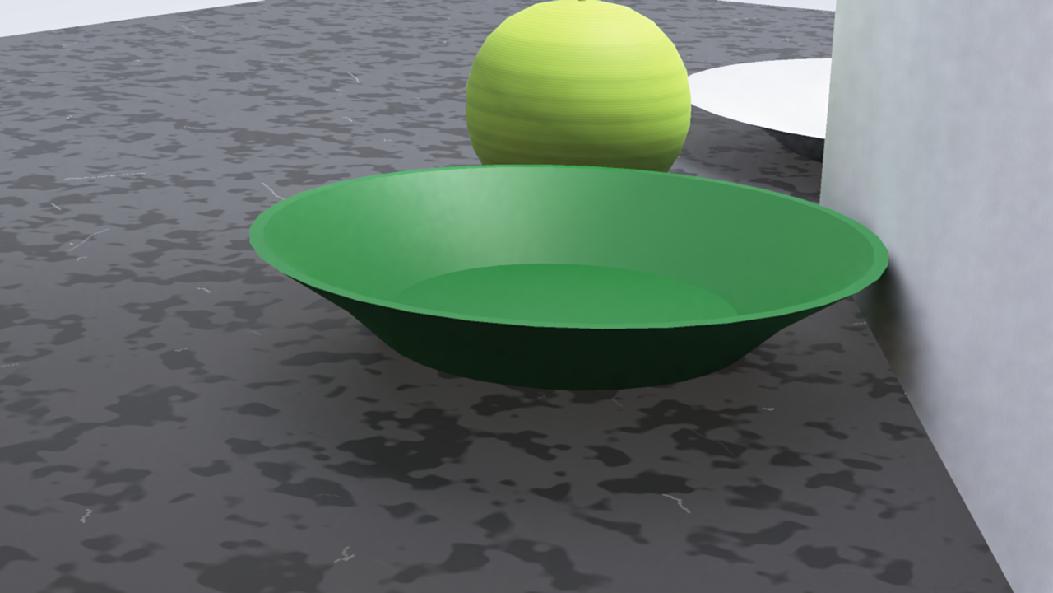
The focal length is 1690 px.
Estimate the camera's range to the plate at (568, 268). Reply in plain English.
Somewhere near 41.7cm.
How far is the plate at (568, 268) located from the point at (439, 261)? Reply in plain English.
About 3.2cm.
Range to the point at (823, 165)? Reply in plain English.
About 46.9cm from the camera.
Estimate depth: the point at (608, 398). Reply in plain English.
34.0cm or so.
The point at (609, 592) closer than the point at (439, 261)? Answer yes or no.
Yes.
